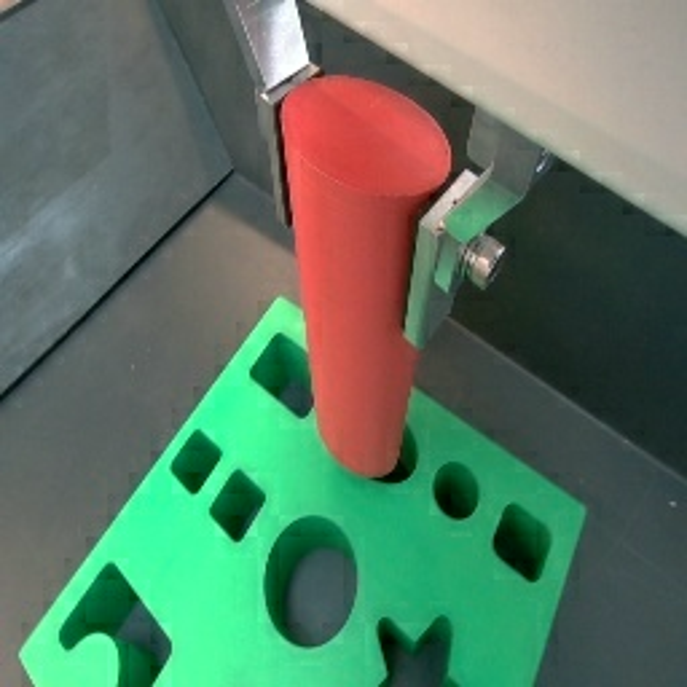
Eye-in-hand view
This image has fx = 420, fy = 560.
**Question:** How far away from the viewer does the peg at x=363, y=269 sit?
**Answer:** about 13.0 centimetres

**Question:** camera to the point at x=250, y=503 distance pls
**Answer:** about 29.0 centimetres

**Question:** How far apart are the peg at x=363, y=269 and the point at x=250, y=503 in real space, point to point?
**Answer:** about 20.0 centimetres

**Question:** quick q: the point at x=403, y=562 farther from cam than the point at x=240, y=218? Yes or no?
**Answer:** no

